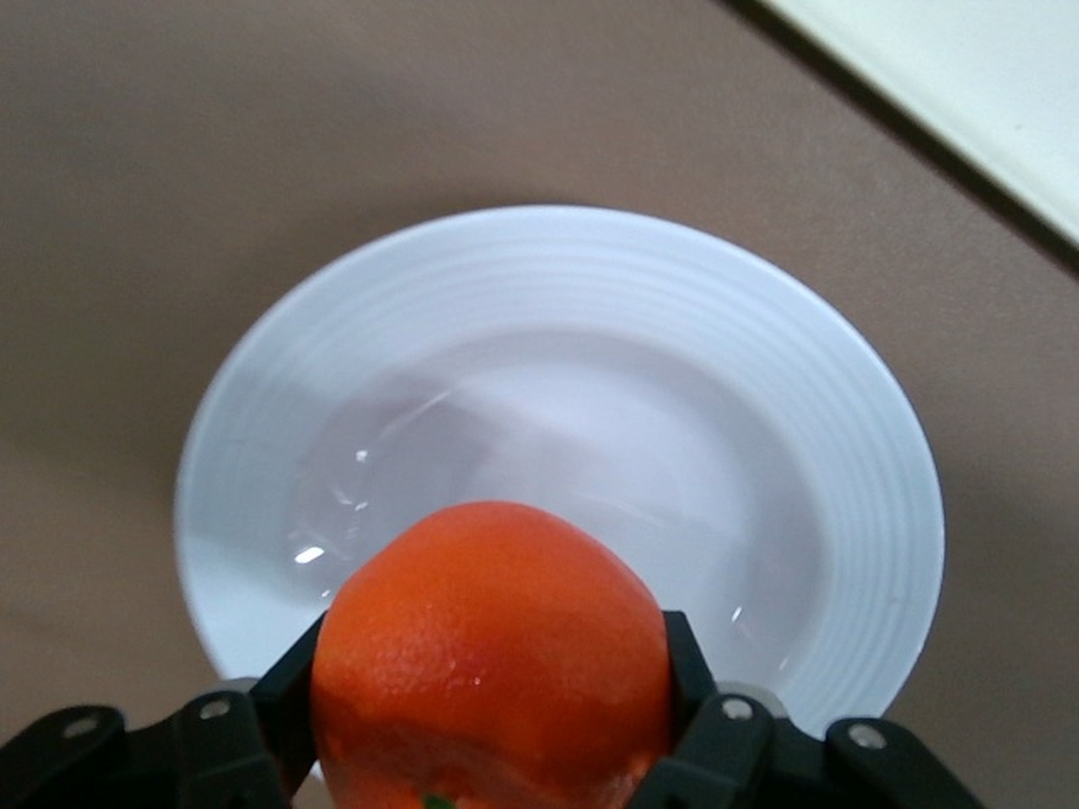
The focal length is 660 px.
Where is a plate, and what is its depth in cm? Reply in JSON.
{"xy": [609, 369], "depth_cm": 18.8}
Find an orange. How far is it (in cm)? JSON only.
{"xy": [493, 673], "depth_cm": 11.2}
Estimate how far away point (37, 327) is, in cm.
20.3
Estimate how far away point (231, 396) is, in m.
0.18
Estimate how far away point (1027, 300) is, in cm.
18.2
